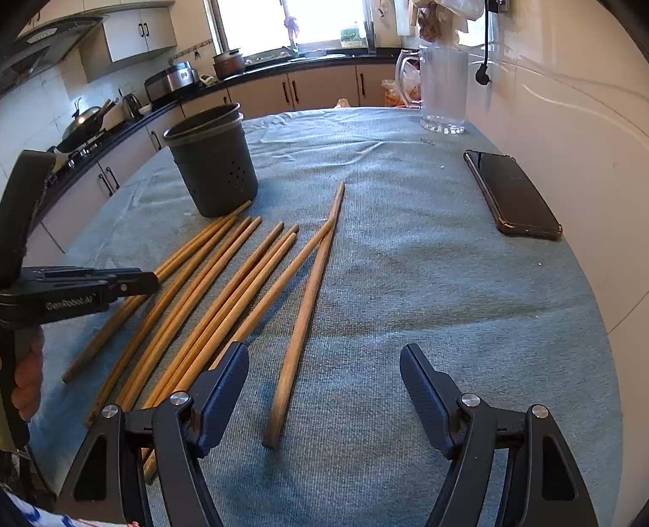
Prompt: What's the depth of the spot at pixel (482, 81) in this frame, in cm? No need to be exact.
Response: Depth: 42 centimetres.

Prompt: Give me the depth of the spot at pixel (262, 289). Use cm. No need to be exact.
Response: 18 centimetres or so.

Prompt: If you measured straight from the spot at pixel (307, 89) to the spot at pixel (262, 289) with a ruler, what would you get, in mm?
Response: About 1413 millimetres apart.

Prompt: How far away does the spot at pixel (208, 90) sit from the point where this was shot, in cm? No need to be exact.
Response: Its depth is about 120 centimetres.

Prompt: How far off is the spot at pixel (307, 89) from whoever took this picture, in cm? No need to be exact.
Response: Close to 120 centimetres.

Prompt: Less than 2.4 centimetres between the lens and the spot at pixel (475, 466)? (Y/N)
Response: N

